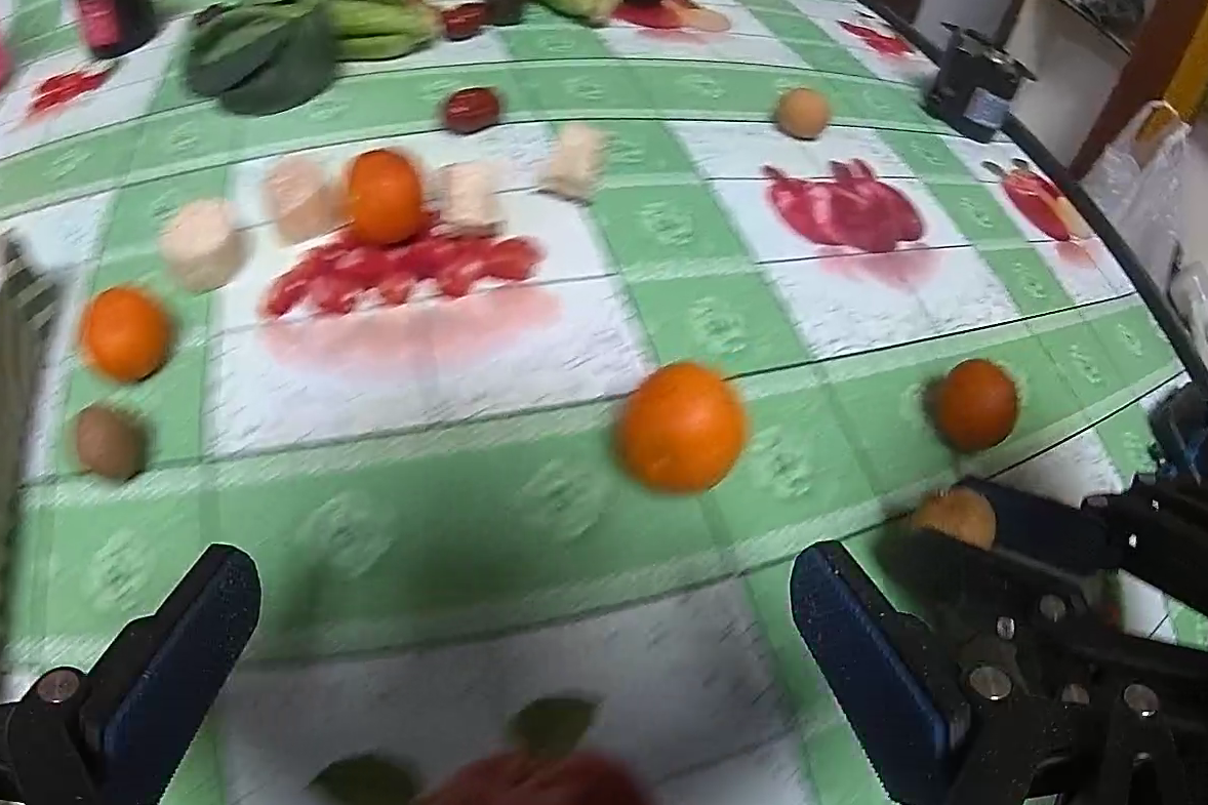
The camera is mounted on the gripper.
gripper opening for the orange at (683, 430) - 3.1 cm
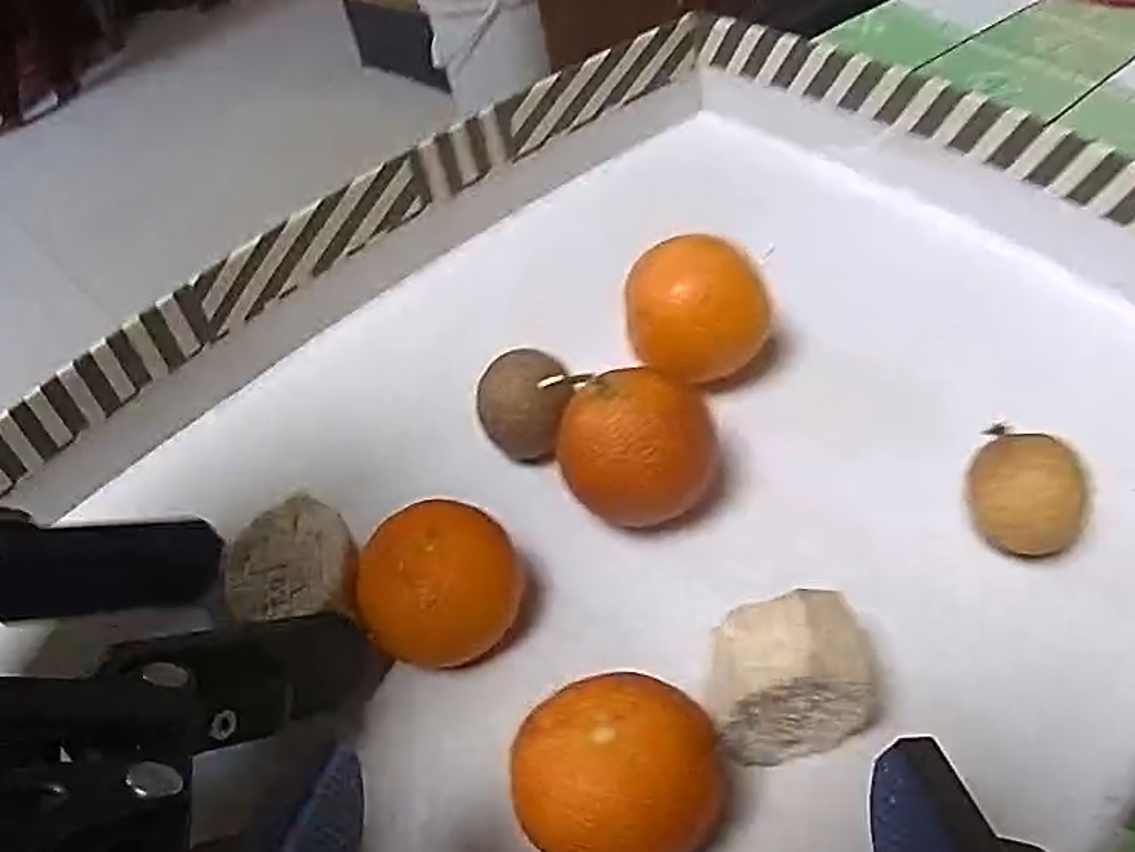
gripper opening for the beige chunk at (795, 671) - 2.7 cm
